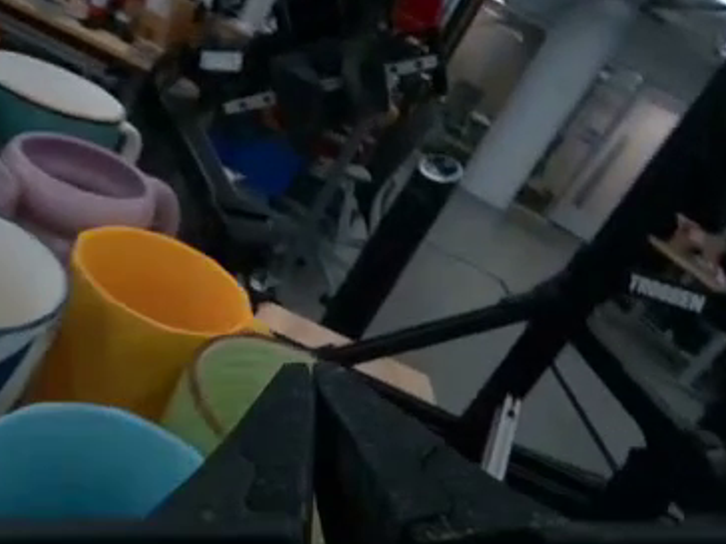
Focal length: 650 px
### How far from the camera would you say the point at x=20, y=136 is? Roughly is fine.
321 millimetres

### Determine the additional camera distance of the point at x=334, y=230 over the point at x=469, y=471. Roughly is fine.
3318 millimetres

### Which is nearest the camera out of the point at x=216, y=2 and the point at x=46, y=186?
the point at x=46, y=186

